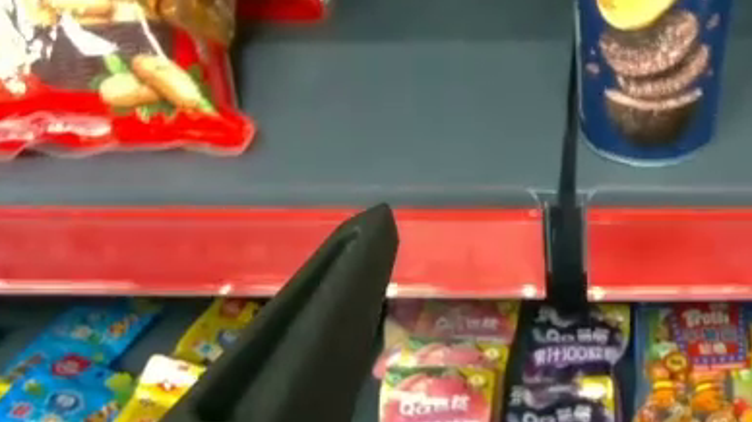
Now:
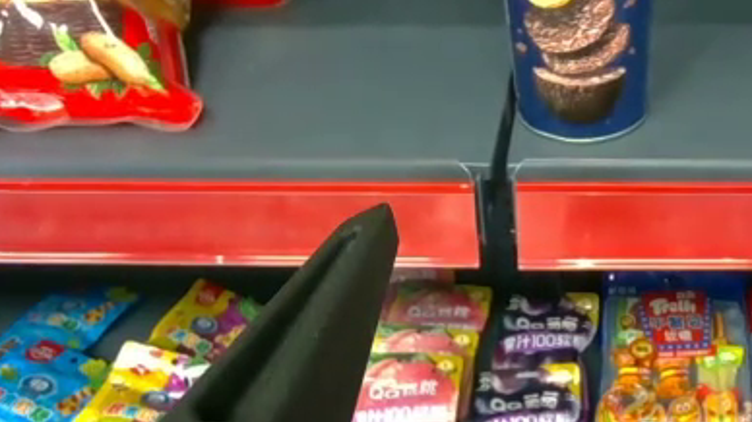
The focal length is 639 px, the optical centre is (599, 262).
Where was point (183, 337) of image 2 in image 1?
[208, 351]
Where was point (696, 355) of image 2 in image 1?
[731, 368]
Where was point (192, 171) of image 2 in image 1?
[247, 197]
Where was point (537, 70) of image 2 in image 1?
[610, 93]
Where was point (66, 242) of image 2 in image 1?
[117, 271]
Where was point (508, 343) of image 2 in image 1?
[538, 356]
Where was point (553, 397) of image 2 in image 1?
[586, 412]
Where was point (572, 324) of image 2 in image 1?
[603, 336]
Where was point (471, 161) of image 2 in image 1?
[540, 188]
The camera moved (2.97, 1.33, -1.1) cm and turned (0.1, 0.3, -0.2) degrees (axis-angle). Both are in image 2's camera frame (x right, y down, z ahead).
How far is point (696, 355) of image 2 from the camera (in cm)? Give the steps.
Match in image 1: (731, 368)
Lens distortion: small
Without the rotation = (731, 368) rotated by (-0.1, -0.3, 0.2) degrees = (727, 369)
Parallax in x = 727 - 696 = 31 px
Pixels from centre = 727 - 599 = 128 px
Depth = (focal length * move right - pixels from centre * move ahead) / parallax = (639 * 2.97 - 128 * (-1.1)) / 31 = (1897.83 - (-140.8)) / 31 = 2038.63 / 31 = 65.8 cm
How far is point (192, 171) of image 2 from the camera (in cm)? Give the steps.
Match in image 1: (247, 197)
Lens distortion: small
Without the rotation = (247, 197) rotated by (-0.1, -0.3, 0.2) degrees = (243, 197)
Parallax in x = 243 - 192 = 51 px
Pixels from centre = 243 - 599 = -356 px
Depth = (focal length * move right - pixels from centre * move ahead) / parallax = (639 * 2.97 - (-356) * (-1.1)) / 51 = (1897.83 - 391.6) / 51 = 1506.23 / 51 = 29.5 cm
